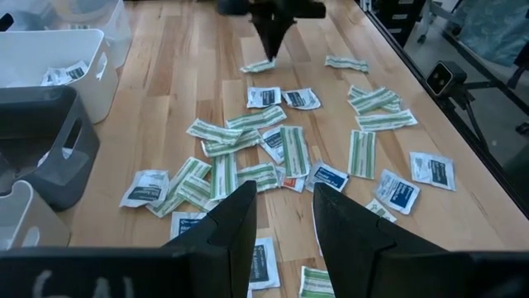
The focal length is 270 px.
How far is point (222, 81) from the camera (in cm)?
47.2
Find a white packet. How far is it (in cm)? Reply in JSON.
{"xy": [395, 191], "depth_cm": 34.1}
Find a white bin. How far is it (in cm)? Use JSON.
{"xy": [35, 50], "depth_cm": 42.2}
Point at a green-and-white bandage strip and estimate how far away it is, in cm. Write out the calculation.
Pixel: (258, 120)
Endpoints: (232, 128), (283, 111)
Apparent size = sqrt((283 - 232)^2 + (128 - 111)^2) = 54 px
True size ≈ 8.3 cm
Depth = focal length * true size / apparent size = 270 * 8.3 / 54 = 41.5 cm
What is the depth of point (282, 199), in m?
0.330
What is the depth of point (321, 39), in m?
0.572
